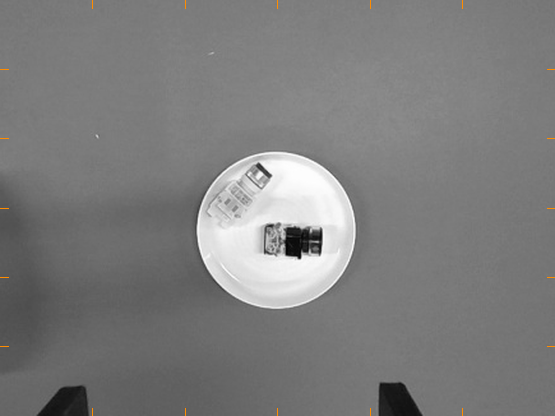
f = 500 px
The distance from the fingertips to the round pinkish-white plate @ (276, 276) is 436 mm.
